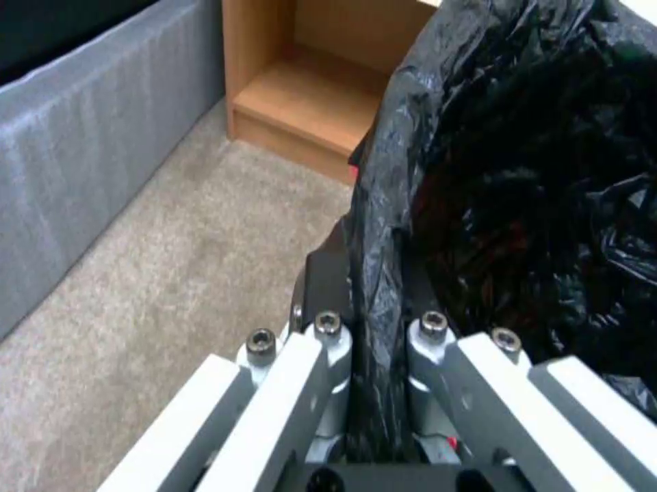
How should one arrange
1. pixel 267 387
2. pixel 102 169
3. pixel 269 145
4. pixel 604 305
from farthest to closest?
pixel 269 145 > pixel 102 169 > pixel 604 305 > pixel 267 387

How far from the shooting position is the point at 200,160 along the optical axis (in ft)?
2.08

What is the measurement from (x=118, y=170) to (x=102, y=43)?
13.2 centimetres

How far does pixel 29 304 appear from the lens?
410mm

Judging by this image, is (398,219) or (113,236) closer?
(398,219)

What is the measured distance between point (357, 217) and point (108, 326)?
1.442 ft

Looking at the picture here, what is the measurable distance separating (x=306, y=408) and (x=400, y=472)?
0.03 meters

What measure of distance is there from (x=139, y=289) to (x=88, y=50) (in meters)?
0.25

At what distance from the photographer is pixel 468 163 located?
0.590 feet

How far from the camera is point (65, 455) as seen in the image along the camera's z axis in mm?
346

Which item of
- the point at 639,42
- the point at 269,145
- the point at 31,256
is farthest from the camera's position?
the point at 269,145

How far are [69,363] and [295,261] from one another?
0.995 feet

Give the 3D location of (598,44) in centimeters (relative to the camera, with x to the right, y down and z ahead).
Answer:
(12.3, -6.9, 15.1)

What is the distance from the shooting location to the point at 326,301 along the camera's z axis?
0.341ft

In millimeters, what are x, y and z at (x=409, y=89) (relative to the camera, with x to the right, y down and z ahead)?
(29, -41, 118)

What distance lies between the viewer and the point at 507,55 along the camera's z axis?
0.483 ft

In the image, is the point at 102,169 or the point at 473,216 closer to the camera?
the point at 473,216

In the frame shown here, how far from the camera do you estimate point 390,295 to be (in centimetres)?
9.8

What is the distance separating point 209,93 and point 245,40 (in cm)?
13.2

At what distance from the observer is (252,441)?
2.53 inches

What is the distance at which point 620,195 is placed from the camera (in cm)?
18.0

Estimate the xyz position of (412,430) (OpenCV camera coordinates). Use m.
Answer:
(0.024, 0.040, 0.095)
